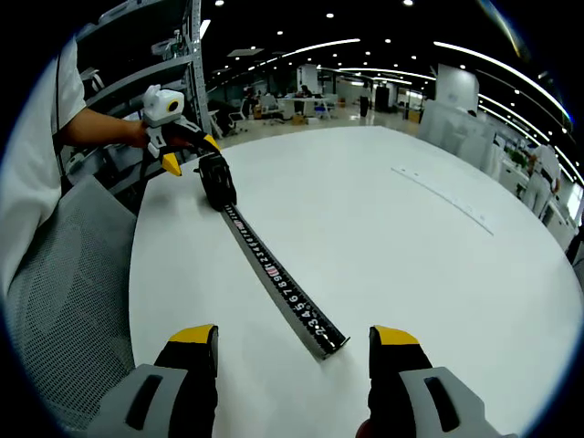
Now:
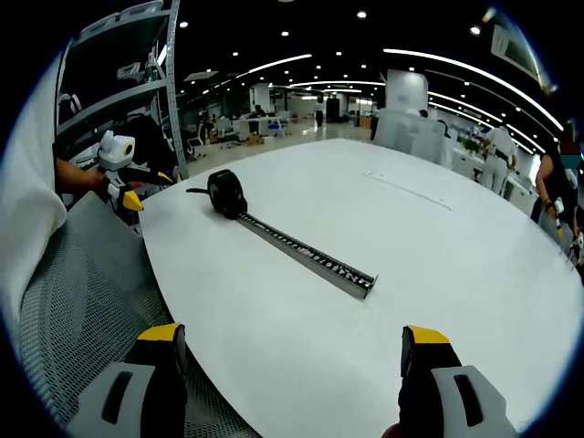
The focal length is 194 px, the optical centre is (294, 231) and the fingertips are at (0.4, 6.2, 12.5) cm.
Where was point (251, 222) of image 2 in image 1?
[233, 217]
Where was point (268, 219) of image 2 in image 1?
[255, 213]
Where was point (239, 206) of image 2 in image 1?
[227, 197]
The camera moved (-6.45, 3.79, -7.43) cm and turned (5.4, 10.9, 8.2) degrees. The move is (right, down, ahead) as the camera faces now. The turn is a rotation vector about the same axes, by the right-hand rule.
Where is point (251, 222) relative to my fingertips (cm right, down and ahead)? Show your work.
Same point in image 1: (233, 217)
Lens distortion: small
With the camera's turn undone = (233, 217) rotated by (-5.4, -10.9, -8.2) degrees = (189, 247)
Disparity in x = 189 - 251 = -62 px
Pixels from centre = 189 - 294 = -105 px
Depth = (focal length × move right - pixels from centre × move ahead) / disparity = (194 × (-6.45) - (-105) × (-7.43)) / (-62) = (-1251.3 - 780.15) / (-62) = -2031.45 / (-62) = 32.8 cm
Right of the camera ≈ -7.5 cm
Down from the camera ≈ -1.5 cm
Offset = (right, down, depth) - fingertips = (-7.5, -1.5, 32.8) - (0.4, 6.2, 12.5) = (-7.9, -7.7, 20.3) cm
Would closing now pinch that exact spot? no
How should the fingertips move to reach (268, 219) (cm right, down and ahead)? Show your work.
Same point in image 1: (255, 213)
Lens distortion: small
With the camera's turn undone = (255, 213) rotated by (-5.4, -10.9, -8.2) degrees = (214, 240)
Disparity in x = 214 - 268 = -54 px
Pixels from centre = 214 - 294 = -80 px
Depth = (focal length × move right - pixels from centre × move ahead) / disparity = (194 × (-6.45) - (-80) × (-7.43)) / (-54) = (-1251.3 - 594.4) / (-54) = -1845.7 / (-54) = 34.2 cm
Right of the camera = (x - centre x) × depth / focal length = (268 - 294) × 34.2 / 194 = -4.6 cm
Down from the camera = (y - centre y) × depth / focal length = (219 - 231) × 34.2 / 194 = -2.1 cm
Offset = (right, down, depth) - fingertips = (-4.6, -2.1, 34.2) - (0.4, 6.2, 12.5) = (-5.0, -8.3, 21.7) cm
Would closing now pinch that exact spot? no
